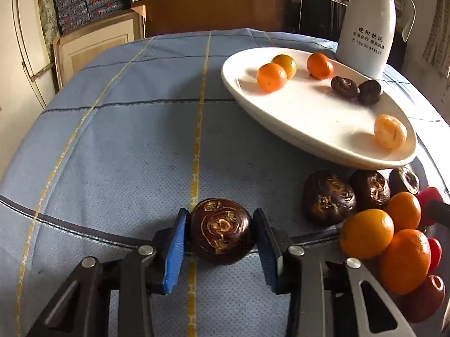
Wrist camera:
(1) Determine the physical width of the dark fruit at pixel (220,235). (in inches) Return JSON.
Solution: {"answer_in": 1.4}
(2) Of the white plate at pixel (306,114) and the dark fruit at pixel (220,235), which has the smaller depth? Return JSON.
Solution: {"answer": "dark fruit"}
